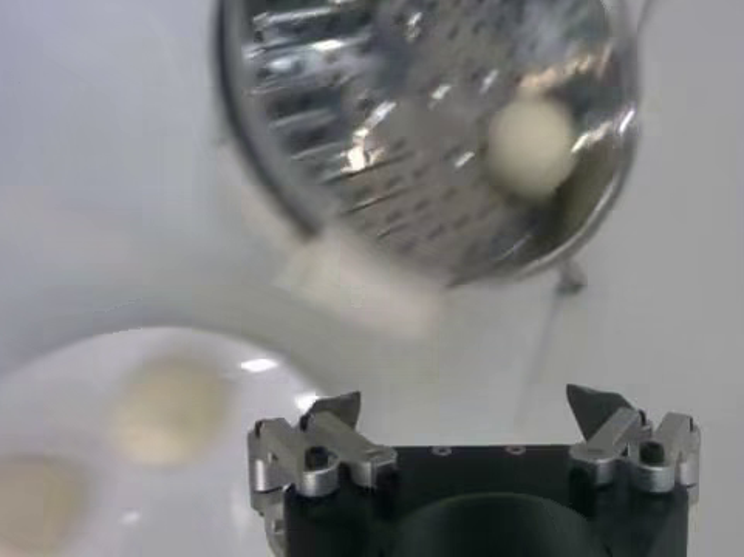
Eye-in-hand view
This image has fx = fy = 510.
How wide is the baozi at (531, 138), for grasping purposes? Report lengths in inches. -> I'd put it at 2.5 inches.
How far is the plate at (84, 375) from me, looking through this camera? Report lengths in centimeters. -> 37.8 centimeters from the camera.
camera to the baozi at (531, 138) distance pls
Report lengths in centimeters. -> It's 39.9 centimeters away.
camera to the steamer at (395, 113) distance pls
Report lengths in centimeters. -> The steamer at (395, 113) sits about 36.9 centimeters away.
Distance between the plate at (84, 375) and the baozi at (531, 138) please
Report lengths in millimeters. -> That's roughly 384 millimeters.
